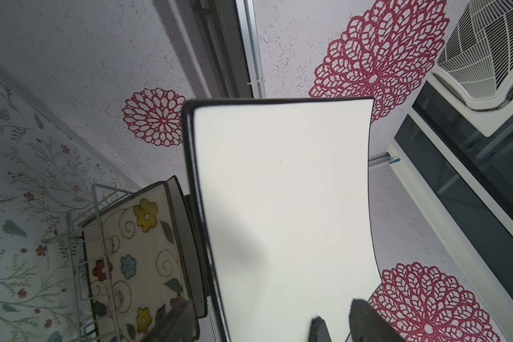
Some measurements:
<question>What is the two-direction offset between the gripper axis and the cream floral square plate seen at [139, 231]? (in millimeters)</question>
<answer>204 to the left, 119 down</answer>
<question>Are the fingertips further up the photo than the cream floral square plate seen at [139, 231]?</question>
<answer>no</answer>
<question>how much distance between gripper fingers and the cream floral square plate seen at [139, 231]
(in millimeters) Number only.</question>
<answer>319</answer>
